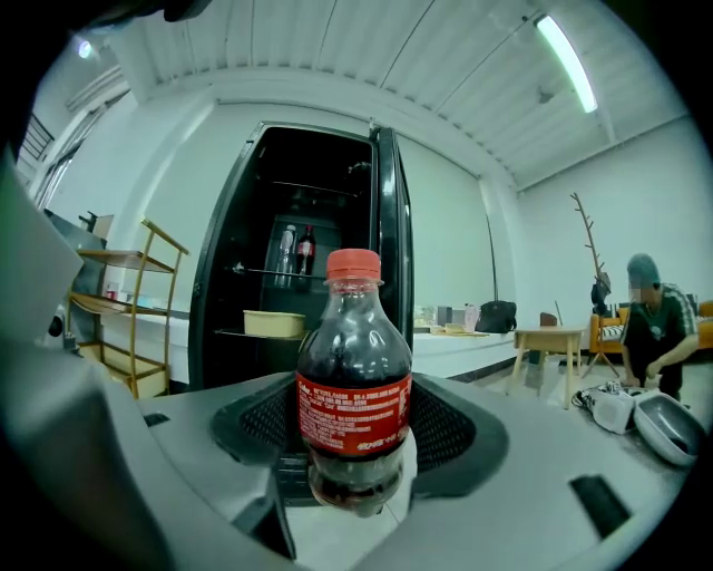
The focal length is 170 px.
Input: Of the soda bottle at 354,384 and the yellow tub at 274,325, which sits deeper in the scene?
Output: yellow tub
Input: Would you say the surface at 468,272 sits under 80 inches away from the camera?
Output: yes
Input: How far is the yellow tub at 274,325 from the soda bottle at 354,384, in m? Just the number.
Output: 0.294
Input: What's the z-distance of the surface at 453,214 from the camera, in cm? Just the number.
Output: 160.1
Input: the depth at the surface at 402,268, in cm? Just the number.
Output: 30.5
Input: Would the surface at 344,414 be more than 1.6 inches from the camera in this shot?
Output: yes
